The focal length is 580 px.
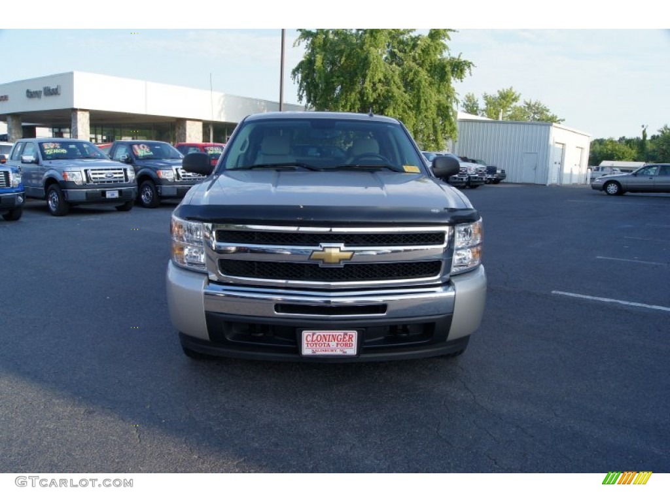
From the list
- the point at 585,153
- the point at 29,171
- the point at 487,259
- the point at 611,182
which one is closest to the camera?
the point at 487,259

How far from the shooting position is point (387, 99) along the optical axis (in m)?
34.4

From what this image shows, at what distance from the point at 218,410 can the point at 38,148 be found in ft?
42.0

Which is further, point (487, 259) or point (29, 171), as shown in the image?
point (29, 171)

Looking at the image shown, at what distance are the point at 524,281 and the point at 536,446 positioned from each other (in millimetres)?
4281

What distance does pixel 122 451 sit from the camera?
300cm

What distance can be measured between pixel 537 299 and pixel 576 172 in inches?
1865

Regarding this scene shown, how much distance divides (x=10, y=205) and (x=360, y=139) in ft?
30.4

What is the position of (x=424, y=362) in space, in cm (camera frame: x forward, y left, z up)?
(431, -67, -83)

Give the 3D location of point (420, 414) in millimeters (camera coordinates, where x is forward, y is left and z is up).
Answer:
(3494, -512, -980)

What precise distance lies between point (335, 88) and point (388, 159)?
31.5 meters

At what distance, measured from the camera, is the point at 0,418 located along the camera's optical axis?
333 cm

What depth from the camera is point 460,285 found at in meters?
3.58

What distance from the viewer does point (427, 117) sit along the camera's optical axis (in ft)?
117

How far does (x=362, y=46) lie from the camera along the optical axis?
110ft

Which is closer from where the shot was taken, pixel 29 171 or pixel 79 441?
pixel 79 441

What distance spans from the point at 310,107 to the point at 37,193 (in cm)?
2506

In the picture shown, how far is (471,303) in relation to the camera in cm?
362

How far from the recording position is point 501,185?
36.2 m

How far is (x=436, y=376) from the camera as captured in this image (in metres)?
4.07

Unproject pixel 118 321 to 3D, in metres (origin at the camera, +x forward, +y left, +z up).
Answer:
(5.17, 1.93, -0.63)

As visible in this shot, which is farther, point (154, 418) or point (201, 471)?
point (154, 418)

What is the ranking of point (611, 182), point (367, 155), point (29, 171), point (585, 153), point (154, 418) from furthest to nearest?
point (585, 153) → point (611, 182) → point (29, 171) → point (367, 155) → point (154, 418)
